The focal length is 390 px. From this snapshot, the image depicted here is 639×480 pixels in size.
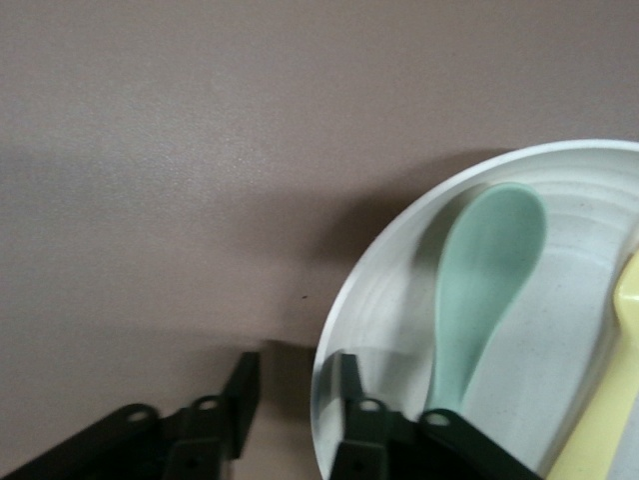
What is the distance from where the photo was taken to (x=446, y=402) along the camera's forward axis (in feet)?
0.510

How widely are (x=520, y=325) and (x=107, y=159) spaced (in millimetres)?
188

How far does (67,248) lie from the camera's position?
16.3 centimetres

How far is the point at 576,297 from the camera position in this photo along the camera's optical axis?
0.165m

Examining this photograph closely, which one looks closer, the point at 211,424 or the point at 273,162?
the point at 211,424

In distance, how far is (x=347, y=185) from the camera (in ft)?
0.529

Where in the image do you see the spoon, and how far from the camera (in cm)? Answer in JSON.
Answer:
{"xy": [484, 269], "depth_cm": 15.3}

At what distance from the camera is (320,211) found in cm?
16.3

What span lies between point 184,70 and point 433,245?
123mm

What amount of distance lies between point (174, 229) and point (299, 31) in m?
0.095

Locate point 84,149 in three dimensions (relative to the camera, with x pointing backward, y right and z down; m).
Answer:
(-0.158, -0.098, -0.039)

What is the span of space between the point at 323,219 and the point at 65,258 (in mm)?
111

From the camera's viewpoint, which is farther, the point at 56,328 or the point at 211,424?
the point at 56,328

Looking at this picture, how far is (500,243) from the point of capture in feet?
0.494

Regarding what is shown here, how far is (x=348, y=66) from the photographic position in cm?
15.5

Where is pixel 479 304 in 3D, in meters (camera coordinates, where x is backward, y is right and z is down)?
(-0.154, 0.063, 0.024)

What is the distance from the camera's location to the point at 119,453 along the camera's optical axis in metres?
0.100
